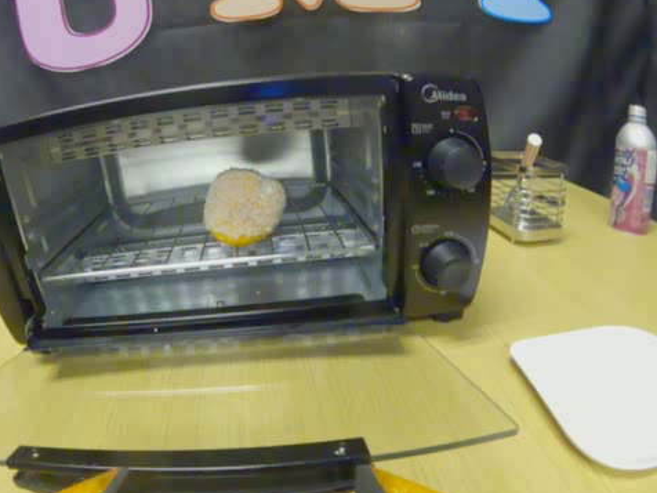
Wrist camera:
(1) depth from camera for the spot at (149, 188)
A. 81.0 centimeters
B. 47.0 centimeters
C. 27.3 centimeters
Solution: B.
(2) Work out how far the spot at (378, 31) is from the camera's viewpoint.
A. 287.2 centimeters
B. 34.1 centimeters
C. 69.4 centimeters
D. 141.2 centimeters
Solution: C.
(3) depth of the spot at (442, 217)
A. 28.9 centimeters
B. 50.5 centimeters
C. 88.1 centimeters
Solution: A.
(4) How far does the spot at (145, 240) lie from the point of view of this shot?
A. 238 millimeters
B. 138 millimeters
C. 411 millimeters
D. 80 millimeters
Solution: C.
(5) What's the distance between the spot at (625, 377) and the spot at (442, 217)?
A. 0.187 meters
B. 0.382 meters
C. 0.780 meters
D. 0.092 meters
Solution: A.
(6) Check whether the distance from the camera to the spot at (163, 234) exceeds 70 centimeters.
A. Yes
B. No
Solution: B.
